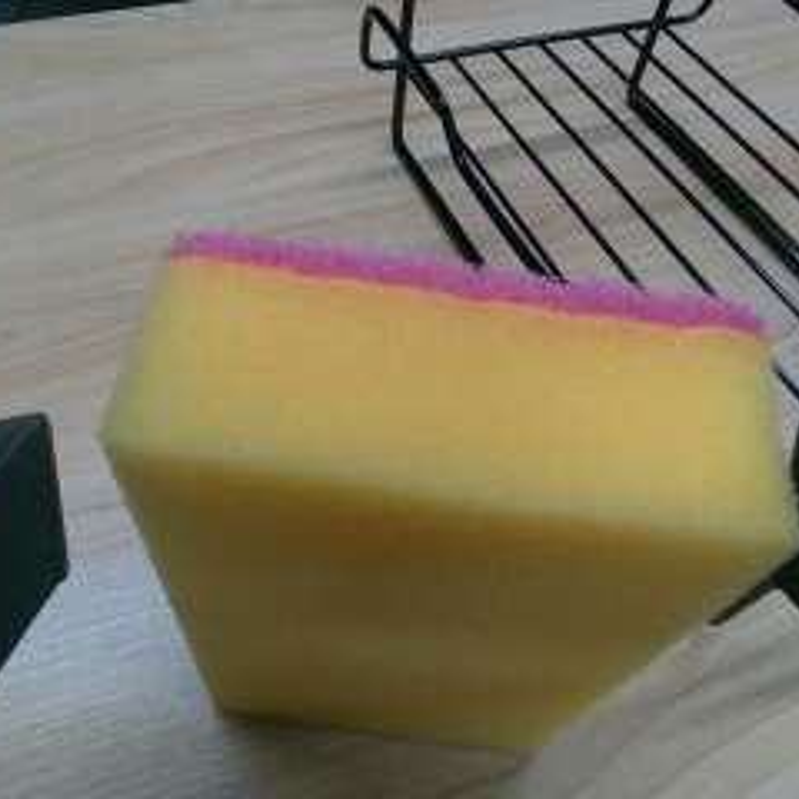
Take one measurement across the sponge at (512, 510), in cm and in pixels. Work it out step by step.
Physical size ~ 6.7 cm
Opposite edges: (110, 456), (793, 549)
Apparent size = sqrt((793 - 110)**2 + (549 - 456)**2) = 689 px
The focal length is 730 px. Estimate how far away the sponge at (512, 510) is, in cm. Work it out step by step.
Depth = focal length * physical size / apparent size = 730 * 6.7 / 689 = 7.1 cm
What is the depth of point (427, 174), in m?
0.265
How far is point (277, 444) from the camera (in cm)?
7.1
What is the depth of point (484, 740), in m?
0.146
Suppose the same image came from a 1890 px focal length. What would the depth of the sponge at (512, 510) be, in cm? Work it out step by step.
Depth = focal length * physical size / apparent size = 1890 * 6.7 / 689 = 18.4 cm
